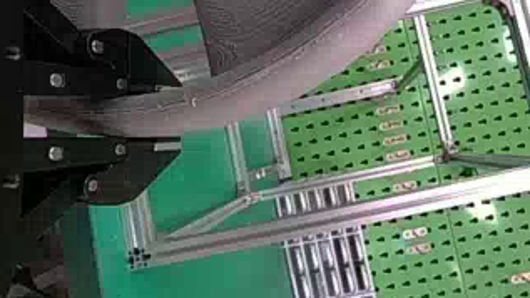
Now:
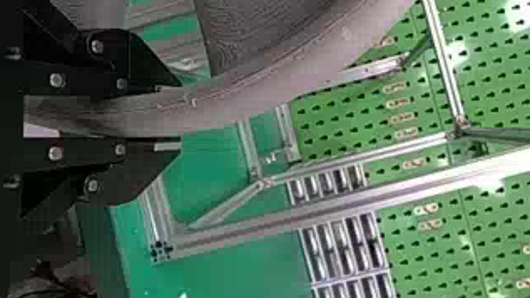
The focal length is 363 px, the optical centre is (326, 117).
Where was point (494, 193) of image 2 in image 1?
[483, 219]
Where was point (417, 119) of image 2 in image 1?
[409, 142]
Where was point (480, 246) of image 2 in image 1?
[468, 274]
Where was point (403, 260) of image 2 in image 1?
[390, 284]
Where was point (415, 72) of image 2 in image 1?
[409, 96]
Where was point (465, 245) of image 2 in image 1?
[453, 272]
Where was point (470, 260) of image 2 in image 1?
[458, 287]
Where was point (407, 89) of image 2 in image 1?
[400, 112]
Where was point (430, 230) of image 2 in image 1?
[418, 254]
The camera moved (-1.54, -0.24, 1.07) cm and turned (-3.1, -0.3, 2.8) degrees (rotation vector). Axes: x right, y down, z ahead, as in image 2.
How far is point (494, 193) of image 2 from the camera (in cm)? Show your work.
Same point in image 1: (483, 219)
Lens distortion: small
Corrected for the turn = (483, 219) rotated by (3.1, 0.3, -2.8) degrees = (487, 191)
Shift in x = 487 − 494 = -7 px, too small to triangulate
Depth ≈ 114.1 cm
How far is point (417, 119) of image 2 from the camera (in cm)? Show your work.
Same point in image 1: (409, 142)
Lens distortion: small
Corrected for the turn = (409, 142) rotated by (3.1, 0.3, -2.8) degrees = (411, 118)
Shift in x = 411 − 417 = -6 px, too small to triangulate
Depth ≈ 115.8 cm
